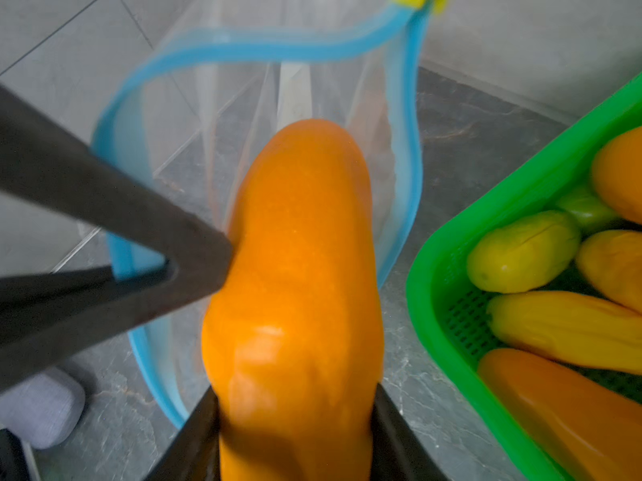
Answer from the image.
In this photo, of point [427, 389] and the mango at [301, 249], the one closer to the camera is the mango at [301, 249].
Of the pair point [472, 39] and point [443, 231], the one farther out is point [472, 39].
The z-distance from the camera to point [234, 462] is 6.9 centimetres.
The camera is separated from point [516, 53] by 35.8 centimetres.
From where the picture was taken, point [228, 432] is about 6.9 centimetres away.
